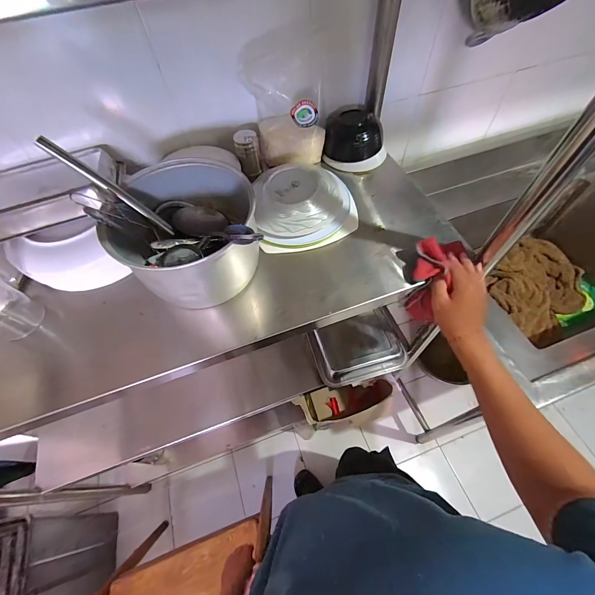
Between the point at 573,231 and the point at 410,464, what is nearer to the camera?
the point at 573,231

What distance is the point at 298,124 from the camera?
2.063ft

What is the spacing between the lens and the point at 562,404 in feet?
4.519

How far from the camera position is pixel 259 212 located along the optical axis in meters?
0.573

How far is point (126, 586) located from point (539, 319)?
1492 millimetres

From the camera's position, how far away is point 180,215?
1.750ft

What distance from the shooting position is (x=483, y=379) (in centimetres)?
44.5

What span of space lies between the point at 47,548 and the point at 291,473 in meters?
0.850

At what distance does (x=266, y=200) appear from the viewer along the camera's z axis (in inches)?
22.81

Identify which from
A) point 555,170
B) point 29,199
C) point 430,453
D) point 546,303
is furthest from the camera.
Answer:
point 430,453

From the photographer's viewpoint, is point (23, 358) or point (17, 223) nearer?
point (17, 223)

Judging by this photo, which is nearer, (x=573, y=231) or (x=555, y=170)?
(x=555, y=170)

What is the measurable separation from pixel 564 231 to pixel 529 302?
14.80 inches

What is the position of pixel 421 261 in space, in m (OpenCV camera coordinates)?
(0.217, -0.063, 0.522)

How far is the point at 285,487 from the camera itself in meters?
1.306

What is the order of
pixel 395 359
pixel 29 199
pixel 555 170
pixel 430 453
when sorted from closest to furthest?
1. pixel 555 170
2. pixel 29 199
3. pixel 395 359
4. pixel 430 453

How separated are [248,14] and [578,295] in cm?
135.3

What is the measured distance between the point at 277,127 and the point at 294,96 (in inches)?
3.28

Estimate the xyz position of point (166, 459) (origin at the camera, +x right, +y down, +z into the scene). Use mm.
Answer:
(-567, 702, 1287)

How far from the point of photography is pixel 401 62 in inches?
27.59

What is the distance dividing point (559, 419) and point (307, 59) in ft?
5.685

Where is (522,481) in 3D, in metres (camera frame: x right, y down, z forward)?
(0.292, 0.239, 0.386)

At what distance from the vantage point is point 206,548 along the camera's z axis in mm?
869
